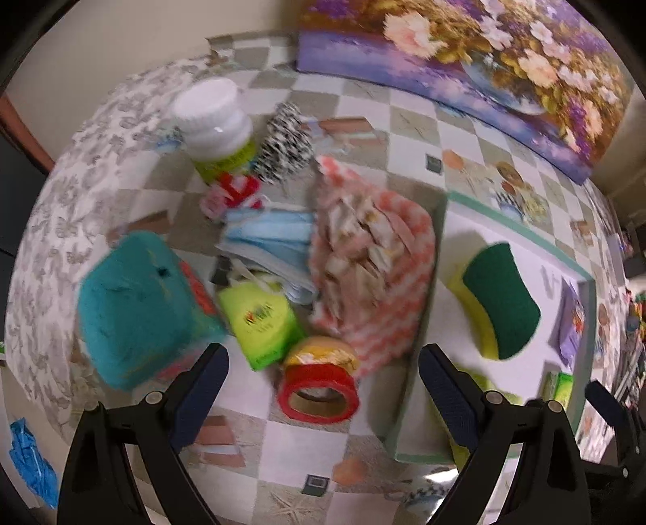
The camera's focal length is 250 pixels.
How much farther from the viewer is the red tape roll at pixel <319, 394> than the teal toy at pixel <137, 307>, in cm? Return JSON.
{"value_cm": 7.6}
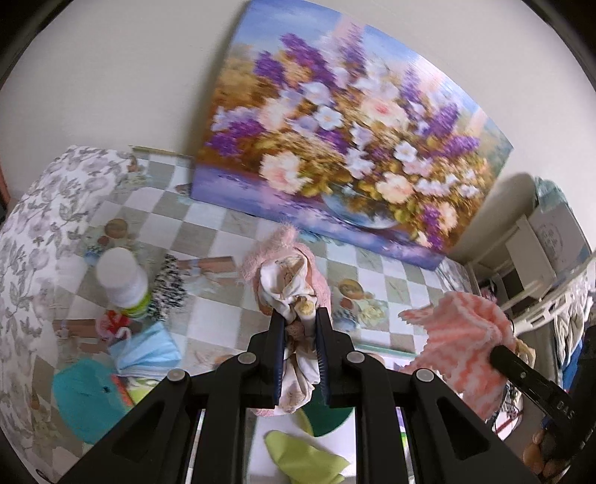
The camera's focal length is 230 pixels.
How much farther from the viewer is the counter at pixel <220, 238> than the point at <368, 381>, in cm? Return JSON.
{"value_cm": 30.2}
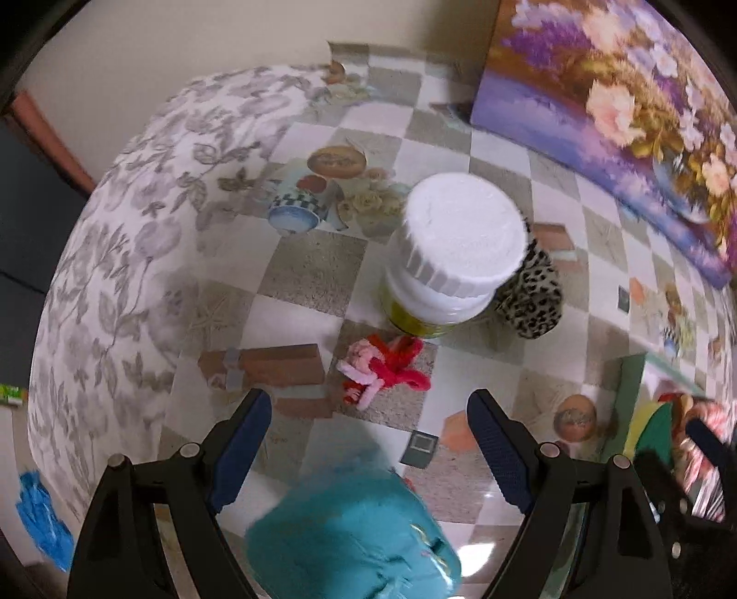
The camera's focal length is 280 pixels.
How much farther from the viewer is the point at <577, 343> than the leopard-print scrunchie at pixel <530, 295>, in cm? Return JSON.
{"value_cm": 3.4}
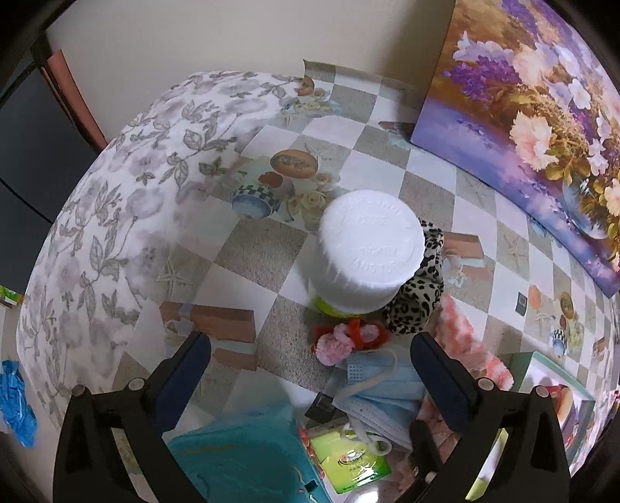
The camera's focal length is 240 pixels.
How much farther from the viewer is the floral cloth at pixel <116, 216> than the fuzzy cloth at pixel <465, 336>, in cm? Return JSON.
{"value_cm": 5.9}
